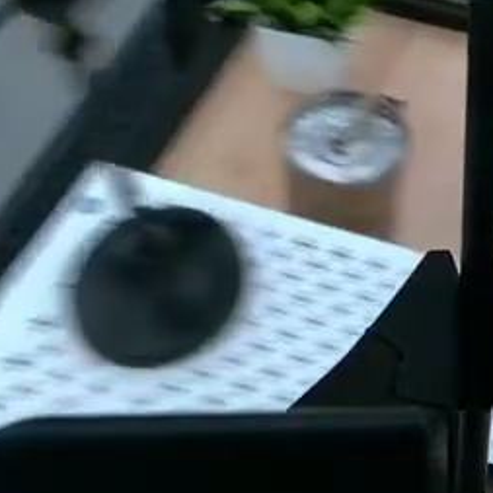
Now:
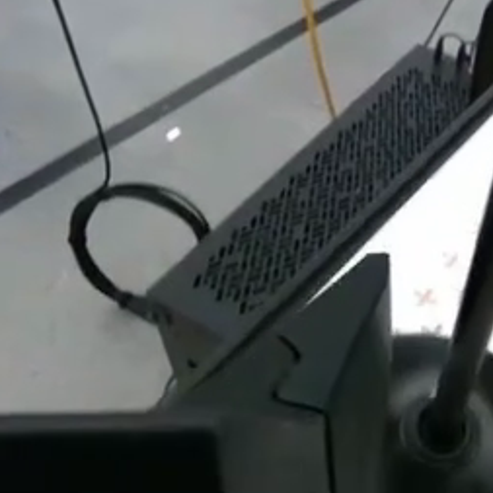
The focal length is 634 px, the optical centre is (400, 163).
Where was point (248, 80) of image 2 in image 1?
out of view
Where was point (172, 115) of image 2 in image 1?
out of view
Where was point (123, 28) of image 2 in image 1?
out of view
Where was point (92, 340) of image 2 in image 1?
out of view
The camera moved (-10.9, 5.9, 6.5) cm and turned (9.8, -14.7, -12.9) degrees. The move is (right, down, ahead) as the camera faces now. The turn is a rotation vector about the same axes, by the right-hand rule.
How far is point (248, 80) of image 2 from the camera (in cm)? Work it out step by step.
Same point in image 1: out of view, so can't triangulate
Depth by eye ≈ 190.0 cm
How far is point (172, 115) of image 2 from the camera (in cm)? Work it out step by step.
Same point in image 1: out of view, so can't triangulate
Depth by eye ≈ 175.1 cm
